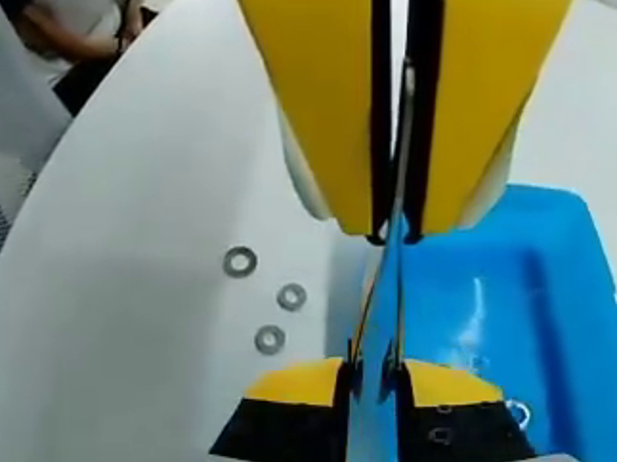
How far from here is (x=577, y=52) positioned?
409 mm

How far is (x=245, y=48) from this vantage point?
1.172ft

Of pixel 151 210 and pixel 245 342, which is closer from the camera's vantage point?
pixel 245 342

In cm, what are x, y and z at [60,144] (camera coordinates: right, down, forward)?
(-20.5, -6.1, 27.8)

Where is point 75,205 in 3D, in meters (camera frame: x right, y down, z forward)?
(-0.163, -0.012, 0.247)

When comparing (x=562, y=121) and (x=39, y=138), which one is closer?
(x=39, y=138)

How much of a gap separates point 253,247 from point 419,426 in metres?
0.17

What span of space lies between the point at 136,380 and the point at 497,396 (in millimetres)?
174

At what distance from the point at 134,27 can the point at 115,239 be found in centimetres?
73.4

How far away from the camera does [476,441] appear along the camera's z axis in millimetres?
68

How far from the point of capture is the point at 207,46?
1.177 ft

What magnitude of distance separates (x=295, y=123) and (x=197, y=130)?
26.0 cm

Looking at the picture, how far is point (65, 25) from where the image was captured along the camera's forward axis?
0.62m

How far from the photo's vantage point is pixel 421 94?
0.05 metres

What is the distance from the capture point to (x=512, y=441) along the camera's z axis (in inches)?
2.55

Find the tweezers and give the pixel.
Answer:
(400, 287)

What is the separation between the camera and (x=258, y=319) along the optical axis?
0.690ft

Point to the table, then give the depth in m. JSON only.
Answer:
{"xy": [88, 285], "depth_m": 0.215}

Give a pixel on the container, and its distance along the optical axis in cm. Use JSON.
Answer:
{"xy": [575, 344], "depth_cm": 18.2}

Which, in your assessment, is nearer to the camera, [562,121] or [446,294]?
[446,294]
